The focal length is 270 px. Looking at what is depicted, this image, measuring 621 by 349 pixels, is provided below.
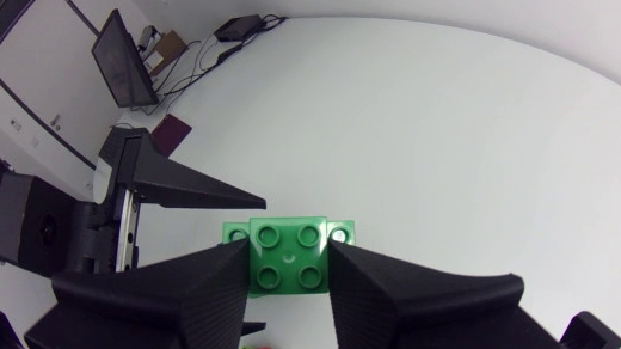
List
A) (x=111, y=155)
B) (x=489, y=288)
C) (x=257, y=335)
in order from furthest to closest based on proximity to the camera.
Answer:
1. (x=111, y=155)
2. (x=257, y=335)
3. (x=489, y=288)

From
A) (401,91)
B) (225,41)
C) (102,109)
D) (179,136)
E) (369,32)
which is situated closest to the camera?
(401,91)

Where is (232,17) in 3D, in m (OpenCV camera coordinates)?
(-0.370, -0.767, 1.129)

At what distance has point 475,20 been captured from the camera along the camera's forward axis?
1.481 feet

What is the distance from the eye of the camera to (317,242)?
0.344 feet

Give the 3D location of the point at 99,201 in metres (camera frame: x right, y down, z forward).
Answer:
(-0.756, 0.099, 0.763)

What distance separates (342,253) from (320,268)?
0.03 metres

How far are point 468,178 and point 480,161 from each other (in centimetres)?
3.2

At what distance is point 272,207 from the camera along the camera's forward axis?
422 mm

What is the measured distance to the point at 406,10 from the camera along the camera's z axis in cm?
56.3

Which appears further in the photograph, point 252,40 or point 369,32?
point 252,40

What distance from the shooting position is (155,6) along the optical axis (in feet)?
5.13

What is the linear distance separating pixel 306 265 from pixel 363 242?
0.24 metres

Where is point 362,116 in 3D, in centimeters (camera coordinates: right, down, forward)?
(8.9, -9.8, 45.1)

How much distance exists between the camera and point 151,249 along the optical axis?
492mm

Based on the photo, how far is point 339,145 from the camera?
437mm

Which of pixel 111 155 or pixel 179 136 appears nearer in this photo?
pixel 179 136

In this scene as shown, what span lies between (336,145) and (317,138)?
1.72 inches

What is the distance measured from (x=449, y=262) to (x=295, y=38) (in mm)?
722

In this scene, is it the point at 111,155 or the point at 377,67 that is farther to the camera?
the point at 111,155

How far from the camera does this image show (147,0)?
61.23 inches

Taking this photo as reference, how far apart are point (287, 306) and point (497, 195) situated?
302 millimetres

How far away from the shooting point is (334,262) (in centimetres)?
9.4
